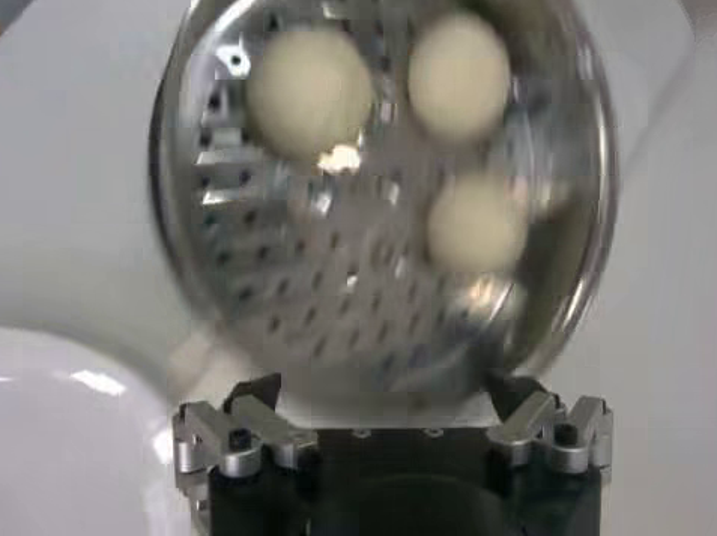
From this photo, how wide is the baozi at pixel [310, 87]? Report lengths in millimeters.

73 mm

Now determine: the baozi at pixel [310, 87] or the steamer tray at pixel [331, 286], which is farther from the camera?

the steamer tray

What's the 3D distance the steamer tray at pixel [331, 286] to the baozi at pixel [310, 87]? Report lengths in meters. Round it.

0.13 m

